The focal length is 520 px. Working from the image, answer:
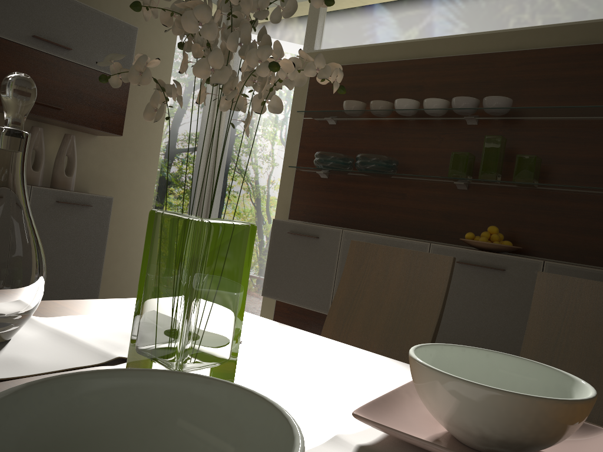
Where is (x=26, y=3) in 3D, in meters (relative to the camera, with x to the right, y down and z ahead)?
(-1.65, -1.34, 3.14)

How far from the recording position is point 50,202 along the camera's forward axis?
3.40m

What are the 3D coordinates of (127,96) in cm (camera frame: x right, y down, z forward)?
(-124, -93, 373)

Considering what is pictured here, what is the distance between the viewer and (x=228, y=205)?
4.80 m

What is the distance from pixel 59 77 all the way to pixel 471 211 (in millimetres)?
2740

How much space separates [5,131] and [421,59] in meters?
3.15

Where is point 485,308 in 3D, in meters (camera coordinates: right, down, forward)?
(0.98, 0.44, 2.78)

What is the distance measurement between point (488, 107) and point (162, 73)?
8.75 ft

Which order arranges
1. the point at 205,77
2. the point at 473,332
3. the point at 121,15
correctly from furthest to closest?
the point at 121,15, the point at 473,332, the point at 205,77

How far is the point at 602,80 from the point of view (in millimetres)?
2835

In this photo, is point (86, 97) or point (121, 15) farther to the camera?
point (121, 15)

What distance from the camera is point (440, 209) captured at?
11.0 ft

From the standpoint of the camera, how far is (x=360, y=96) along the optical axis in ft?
12.5

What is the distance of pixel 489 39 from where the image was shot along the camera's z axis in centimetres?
329

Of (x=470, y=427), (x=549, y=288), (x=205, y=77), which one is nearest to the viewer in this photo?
(x=470, y=427)

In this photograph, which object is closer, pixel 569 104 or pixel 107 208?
pixel 569 104

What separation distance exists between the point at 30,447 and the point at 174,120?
14.6 ft

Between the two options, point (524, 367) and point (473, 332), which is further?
point (473, 332)

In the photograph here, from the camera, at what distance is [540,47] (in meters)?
3.09

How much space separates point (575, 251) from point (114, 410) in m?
2.91

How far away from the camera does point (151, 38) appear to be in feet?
13.8

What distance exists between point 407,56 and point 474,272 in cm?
166

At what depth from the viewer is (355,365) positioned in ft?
3.36
